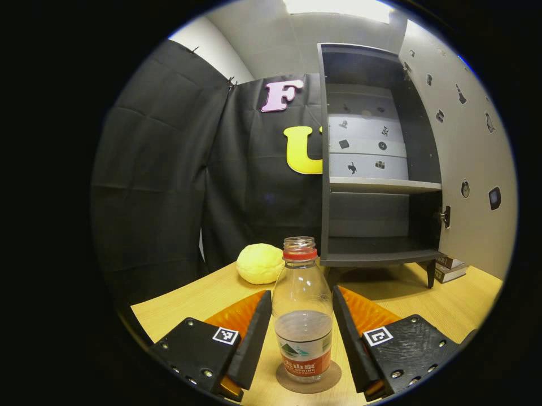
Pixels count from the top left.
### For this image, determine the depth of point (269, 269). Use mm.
518

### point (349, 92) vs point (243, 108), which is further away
point (243, 108)

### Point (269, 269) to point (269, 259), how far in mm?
39

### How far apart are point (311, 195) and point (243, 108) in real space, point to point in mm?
871

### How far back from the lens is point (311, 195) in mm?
879

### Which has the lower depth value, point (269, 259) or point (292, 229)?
point (269, 259)

